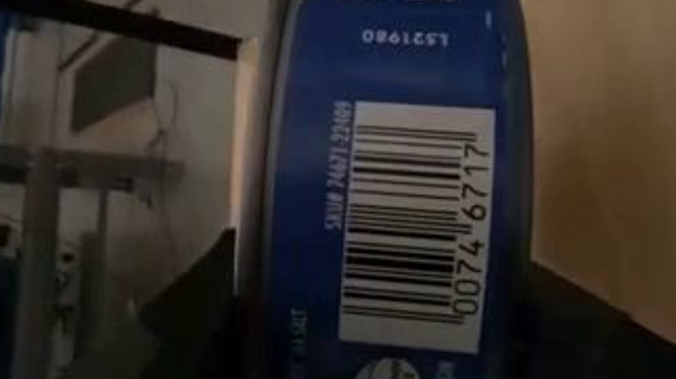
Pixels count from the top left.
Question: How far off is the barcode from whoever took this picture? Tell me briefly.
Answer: Its depth is about 0.076 m.

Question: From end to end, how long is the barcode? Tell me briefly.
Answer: Estimated 0.028 m.

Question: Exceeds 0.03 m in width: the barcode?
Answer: No

